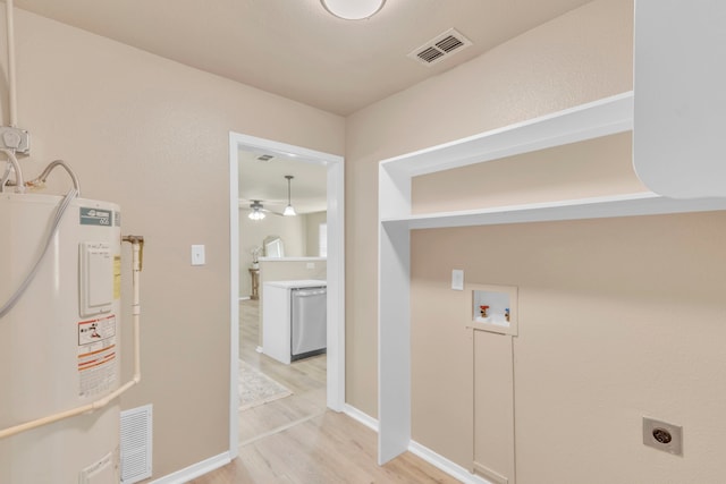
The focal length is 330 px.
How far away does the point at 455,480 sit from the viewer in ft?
6.49

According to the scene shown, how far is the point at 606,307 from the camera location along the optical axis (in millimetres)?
1478

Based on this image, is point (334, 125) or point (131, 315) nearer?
point (131, 315)

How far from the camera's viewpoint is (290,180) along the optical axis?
5.65m

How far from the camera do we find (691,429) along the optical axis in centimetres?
127

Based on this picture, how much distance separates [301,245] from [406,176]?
8.55 meters

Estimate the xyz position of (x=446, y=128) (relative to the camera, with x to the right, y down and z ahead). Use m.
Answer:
(0.53, -0.72, 2.11)

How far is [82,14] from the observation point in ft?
5.19

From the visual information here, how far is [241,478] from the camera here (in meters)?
1.99

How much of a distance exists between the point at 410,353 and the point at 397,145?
1.48 meters

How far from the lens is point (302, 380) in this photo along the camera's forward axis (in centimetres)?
349

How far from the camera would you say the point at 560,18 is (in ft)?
5.28

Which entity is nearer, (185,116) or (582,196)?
(582,196)

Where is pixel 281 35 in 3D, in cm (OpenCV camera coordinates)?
(-43, -109, 174)

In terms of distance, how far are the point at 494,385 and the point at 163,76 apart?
8.49 ft

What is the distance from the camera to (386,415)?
2131 mm

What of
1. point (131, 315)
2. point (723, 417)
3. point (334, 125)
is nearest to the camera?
point (723, 417)

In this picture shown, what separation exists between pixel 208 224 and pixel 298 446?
164cm

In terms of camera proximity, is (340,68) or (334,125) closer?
(340,68)

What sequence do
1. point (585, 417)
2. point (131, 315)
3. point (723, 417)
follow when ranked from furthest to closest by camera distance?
point (131, 315), point (585, 417), point (723, 417)

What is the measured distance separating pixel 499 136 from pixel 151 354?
7.22 feet

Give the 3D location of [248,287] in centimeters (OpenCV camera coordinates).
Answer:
(-318, 127, 925)

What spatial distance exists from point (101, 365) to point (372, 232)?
180cm
